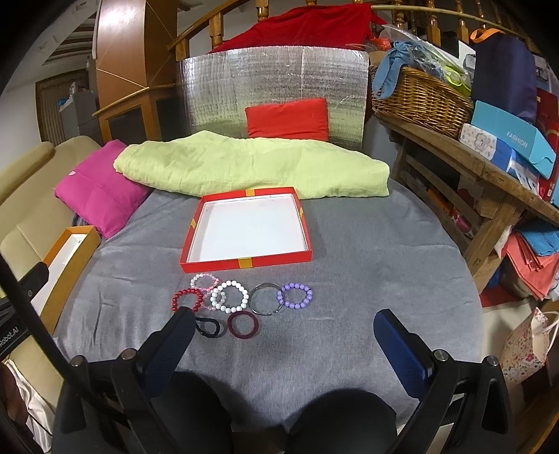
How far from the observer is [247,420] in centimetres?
23.0

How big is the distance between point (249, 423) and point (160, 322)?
0.230 m

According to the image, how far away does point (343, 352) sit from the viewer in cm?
29.0

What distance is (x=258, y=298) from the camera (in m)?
0.365

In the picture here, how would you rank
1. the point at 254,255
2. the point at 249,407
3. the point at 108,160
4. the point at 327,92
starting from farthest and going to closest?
the point at 327,92
the point at 108,160
the point at 254,255
the point at 249,407

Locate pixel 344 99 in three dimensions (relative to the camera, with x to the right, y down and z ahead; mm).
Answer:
(312, -741, 871)

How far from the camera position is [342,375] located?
0.267m

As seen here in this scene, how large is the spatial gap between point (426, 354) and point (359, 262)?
0.372m

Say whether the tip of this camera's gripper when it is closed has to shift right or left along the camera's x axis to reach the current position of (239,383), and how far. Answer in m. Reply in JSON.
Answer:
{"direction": "left", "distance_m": 0.065}

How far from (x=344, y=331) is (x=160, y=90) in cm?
126.6

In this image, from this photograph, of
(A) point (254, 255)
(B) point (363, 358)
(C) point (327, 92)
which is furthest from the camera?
(C) point (327, 92)

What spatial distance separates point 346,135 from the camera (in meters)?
1.001

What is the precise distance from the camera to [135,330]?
1.014ft

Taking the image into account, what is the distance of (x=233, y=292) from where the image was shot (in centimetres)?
37.3

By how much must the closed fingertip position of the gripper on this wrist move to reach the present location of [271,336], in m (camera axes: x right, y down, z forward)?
(-0.019, 0.104, 0.184)

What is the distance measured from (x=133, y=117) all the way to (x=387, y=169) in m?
1.195

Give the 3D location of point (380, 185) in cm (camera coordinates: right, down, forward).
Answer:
(30.0, -18.5, 59.0)

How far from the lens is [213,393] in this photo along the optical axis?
0.245m

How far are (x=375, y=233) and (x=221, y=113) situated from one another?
1.014 meters

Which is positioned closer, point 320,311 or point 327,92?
point 320,311

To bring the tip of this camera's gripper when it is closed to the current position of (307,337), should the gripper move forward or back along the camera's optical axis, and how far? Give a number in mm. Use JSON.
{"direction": "forward", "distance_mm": 182}

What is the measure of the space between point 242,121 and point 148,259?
0.917 metres

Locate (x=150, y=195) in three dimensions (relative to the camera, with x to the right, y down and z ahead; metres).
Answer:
(-0.460, -0.174, 0.628)

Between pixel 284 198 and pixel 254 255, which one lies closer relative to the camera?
pixel 254 255

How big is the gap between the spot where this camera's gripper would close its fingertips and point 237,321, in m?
0.233

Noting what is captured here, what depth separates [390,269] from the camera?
1.333 feet

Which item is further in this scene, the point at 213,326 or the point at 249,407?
the point at 213,326
